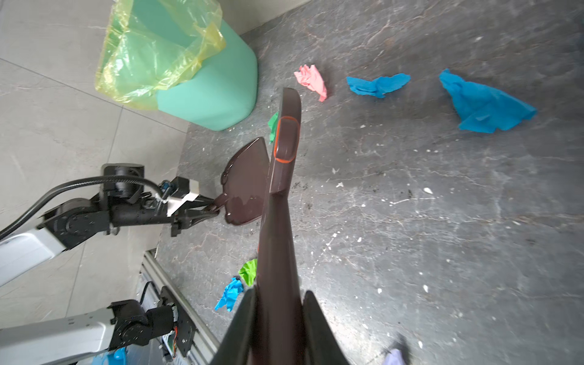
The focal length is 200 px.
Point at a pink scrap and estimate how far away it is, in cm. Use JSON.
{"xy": [309, 78], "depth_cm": 38.4}
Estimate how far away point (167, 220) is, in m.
0.443
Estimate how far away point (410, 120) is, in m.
0.272
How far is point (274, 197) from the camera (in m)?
0.149
